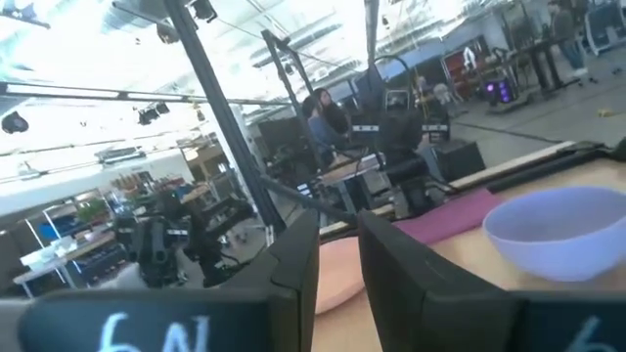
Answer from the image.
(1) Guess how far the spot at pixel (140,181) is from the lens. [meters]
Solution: Its depth is about 4.161 meters.
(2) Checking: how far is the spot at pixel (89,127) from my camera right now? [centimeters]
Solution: Maybe 405.4 centimeters.
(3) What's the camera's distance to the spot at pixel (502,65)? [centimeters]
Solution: Somewhere near 391.8 centimeters.
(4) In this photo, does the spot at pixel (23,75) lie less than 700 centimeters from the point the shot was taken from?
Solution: Yes
